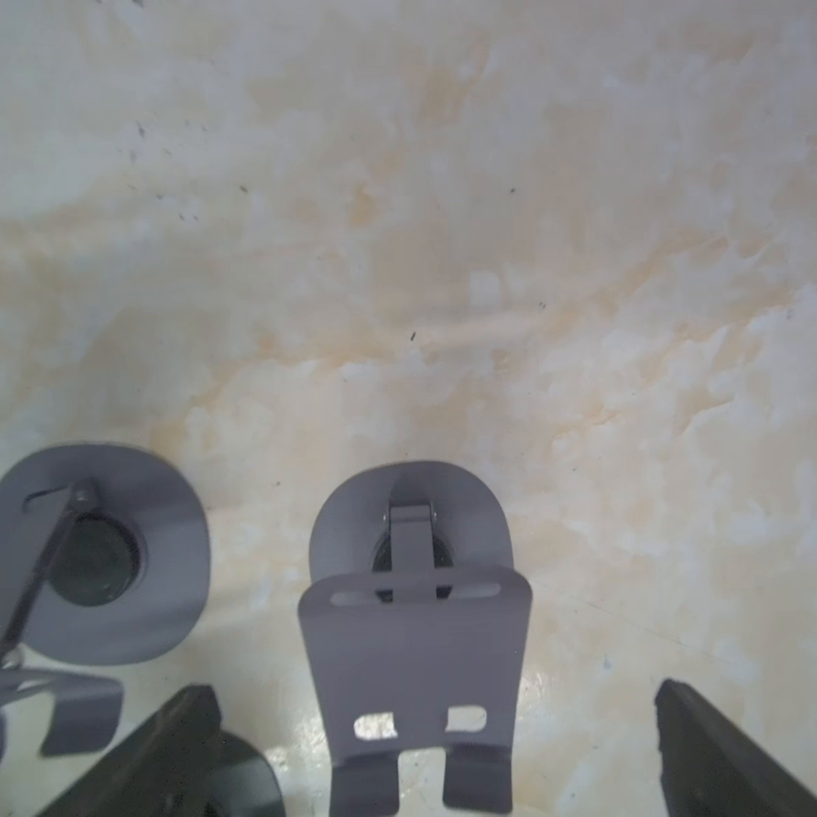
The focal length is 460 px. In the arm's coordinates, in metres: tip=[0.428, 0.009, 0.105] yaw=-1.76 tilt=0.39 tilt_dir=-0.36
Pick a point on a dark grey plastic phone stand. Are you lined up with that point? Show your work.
Dark grey plastic phone stand: pixel (414, 608)
Spot straight below the gripper: (435, 639)
Error right in the image ≈ -0.006 m
Error up in the image ≈ 0.009 m
Image right, in the arm's axes = (cos(yaw), sin(yaw)) = (cos(-1.76), sin(-1.76)) = (-0.188, -0.982)
Image up, in the arm's axes = (-sin(yaw), cos(yaw)) = (0.982, -0.188)
Move = error right * image right + error up * image up = -0.006 * (-0.188, -0.982) + 0.009 * (0.982, -0.188) = (0.010, 0.004) m
New position = tip + move = (0.428, 0.009) + (0.010, 0.004) = (0.438, 0.013) m
Distance to move = sqrt(0.010^2 + 0.004^2) = 0.011 m
Lined up (within 0.02 m)? 0.011 < 0.02, so yes
